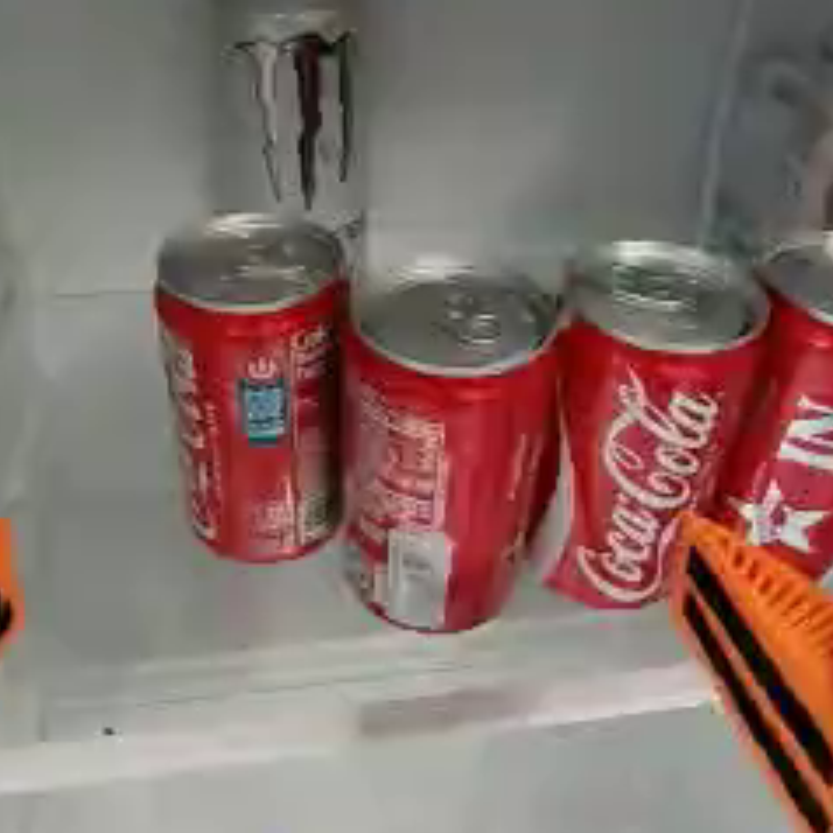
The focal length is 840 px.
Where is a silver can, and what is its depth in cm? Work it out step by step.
Location: (285, 138)
Endpoints: (218, 98), (358, 98)
Span in pixels = 358 − 218 = 140 px
True span ≈ 5.8 cm
Distance = focal length × true span / span in pixels = 840 × 5.8 / 140 = 34.8 cm
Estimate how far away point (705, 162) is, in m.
0.445
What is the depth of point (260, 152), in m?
0.353
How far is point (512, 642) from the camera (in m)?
0.252
